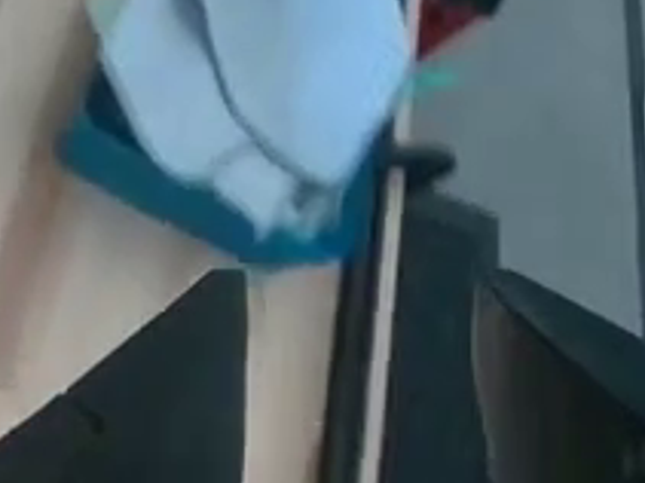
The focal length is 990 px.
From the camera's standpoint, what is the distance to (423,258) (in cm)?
109.3

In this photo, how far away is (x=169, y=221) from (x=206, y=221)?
0.028 meters

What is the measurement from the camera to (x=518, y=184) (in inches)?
83.93

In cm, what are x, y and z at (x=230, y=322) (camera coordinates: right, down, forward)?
(-0.8, 0.7, 9.1)

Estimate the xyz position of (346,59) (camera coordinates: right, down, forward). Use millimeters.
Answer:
(15, -115, 618)

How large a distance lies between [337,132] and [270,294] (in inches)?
4.39

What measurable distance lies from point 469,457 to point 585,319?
974mm

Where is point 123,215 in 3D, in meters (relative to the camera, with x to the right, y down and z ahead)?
(-0.120, -0.016, 0.592)

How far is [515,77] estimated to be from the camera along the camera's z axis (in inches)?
88.22

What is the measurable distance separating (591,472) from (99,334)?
0.504 metres

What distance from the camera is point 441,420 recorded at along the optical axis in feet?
3.399

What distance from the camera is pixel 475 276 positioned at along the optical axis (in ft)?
3.723

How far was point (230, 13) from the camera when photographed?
2.010ft

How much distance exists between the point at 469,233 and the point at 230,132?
61.6 cm

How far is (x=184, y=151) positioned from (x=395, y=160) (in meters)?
0.195

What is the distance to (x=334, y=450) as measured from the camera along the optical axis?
618 millimetres

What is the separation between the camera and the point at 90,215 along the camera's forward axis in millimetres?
579

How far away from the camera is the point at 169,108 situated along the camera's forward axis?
545 mm
